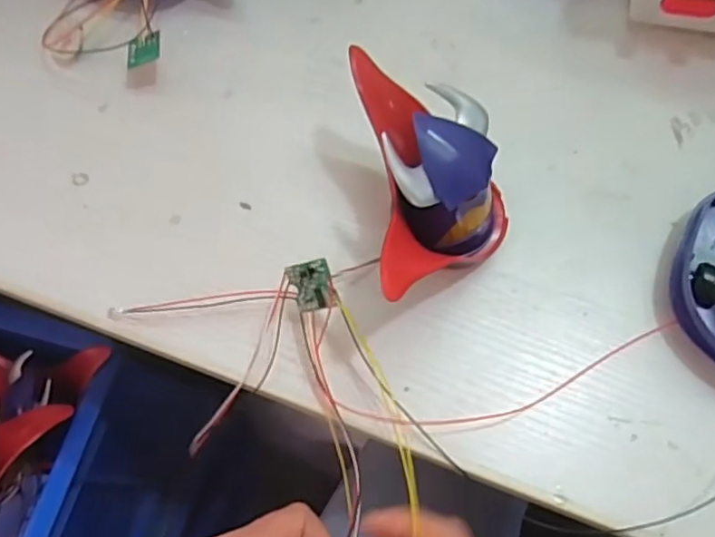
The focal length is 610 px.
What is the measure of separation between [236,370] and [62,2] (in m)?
0.277

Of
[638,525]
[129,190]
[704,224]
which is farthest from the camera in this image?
[129,190]

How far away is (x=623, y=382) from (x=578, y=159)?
129mm

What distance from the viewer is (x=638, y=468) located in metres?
0.295

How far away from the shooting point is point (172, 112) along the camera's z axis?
0.372 metres

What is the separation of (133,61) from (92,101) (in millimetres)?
38

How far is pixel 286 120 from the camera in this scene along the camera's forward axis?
0.366 m

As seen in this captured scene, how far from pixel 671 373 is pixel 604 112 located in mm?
154

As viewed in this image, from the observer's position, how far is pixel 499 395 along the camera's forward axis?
30.2cm

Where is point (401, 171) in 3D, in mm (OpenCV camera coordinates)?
(20, -44, 278)

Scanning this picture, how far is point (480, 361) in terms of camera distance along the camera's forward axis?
31.1cm

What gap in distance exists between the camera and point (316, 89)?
14.70 inches

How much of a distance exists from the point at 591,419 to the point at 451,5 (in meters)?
0.265

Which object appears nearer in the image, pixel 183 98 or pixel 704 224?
pixel 704 224

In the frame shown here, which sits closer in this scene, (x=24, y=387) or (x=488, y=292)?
(x=488, y=292)

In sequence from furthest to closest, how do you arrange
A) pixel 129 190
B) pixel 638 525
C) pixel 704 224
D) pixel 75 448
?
pixel 75 448 > pixel 129 190 > pixel 704 224 > pixel 638 525

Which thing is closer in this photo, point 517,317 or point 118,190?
point 517,317

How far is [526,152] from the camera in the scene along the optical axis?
1.164ft

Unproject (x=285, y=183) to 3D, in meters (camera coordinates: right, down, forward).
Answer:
(-0.042, -0.049, 0.353)

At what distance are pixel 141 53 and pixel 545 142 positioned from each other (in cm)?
24.5

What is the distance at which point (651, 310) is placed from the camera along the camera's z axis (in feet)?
1.051

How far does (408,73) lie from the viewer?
14.76 inches

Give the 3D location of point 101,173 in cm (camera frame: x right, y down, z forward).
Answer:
(-15.0, -5.6, 35.9)
